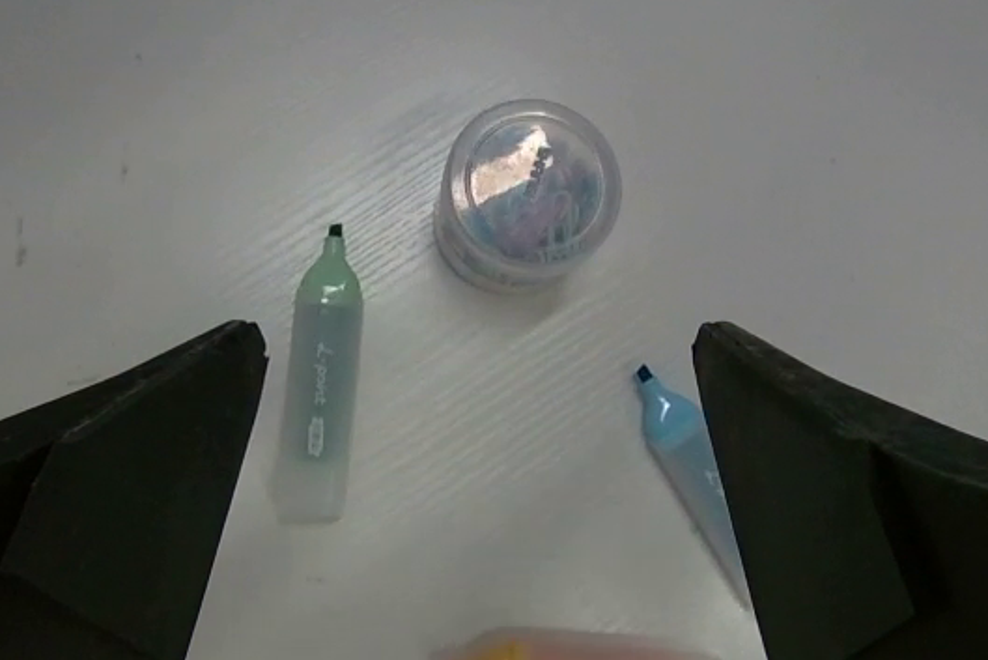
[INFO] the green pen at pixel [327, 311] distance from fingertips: 12 centimetres
